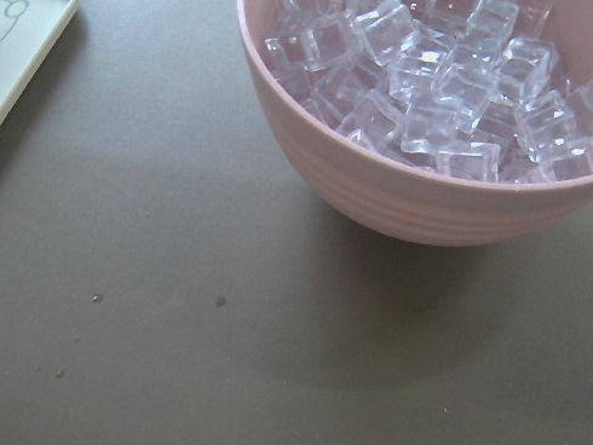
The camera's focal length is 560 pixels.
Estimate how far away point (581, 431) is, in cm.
26.3
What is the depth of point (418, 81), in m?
0.279
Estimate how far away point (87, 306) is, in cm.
27.4
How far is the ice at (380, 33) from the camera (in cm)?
27.5
